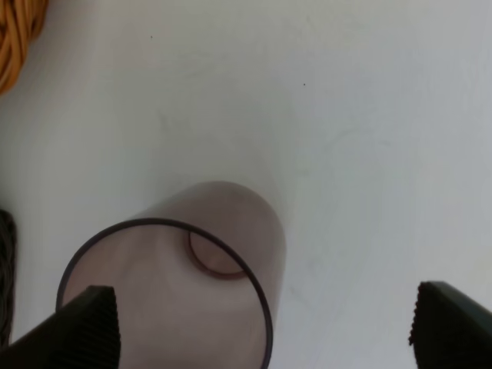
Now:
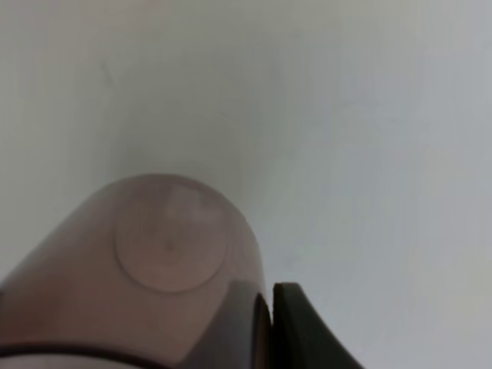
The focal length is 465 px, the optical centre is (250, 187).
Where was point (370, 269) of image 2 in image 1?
[381, 267]
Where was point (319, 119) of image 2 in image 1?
[328, 150]
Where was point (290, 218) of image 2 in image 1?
[312, 229]
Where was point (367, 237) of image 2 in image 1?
[376, 241]
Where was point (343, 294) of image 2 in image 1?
[361, 290]
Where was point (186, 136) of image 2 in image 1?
[228, 170]
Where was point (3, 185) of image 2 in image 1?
[92, 217]
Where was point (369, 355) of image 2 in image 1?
[388, 342]
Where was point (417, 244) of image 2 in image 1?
[417, 244]
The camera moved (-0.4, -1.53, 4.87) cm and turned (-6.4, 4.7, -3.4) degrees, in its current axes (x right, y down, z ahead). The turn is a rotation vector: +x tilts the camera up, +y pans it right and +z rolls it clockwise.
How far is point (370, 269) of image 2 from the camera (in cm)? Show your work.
Match in image 1: (381, 267)
Lens distortion: small
Corrected for the turn = (381, 267) rotated by (6.4, -4.7, 3.4) degrees = (336, 220)
Shift in y = 220 - 269 = -49 px
Pixels from centre = 220 - 187 = 33 px
Depth = (focal length * move down - pixels from centre * move ahead) / shift = (465 * (-1.53) - 33 * 4.87) / (-49) = (-711.45 - 160.71) / (-49) = -872.16 / (-49) = 17.8 cm
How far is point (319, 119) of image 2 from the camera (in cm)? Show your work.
Match in image 1: (328, 150)
Lens distortion: small
Corrected for the turn = (328, 150) rotated by (6.4, -4.7, 3.4) degrees = (294, 101)
Shift in x = 294 - 319 = -25 px
Pixels from centre = 294 - 250 = 44 px
Depth = (focal length * move right - pixels from centre * move ahead) / shift = (465 * (-0.4) - 44 * 4.87) / (-25) = (-186 - 214.28) / (-25) = -400.28 / (-25) = 16.0 cm
